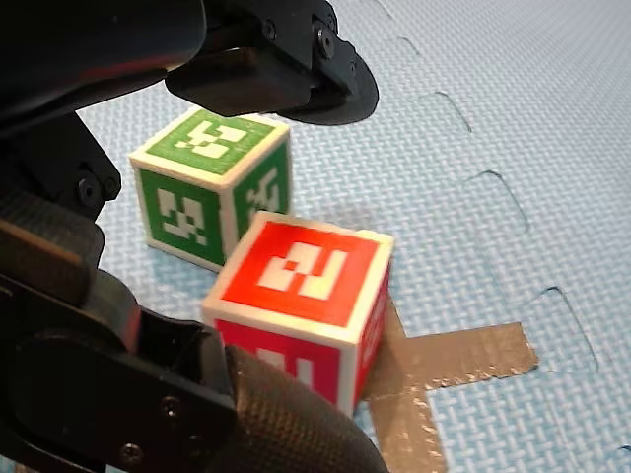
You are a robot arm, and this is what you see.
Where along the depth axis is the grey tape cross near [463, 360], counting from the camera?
16.4cm
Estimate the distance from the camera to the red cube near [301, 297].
13.3cm
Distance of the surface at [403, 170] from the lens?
22.5cm
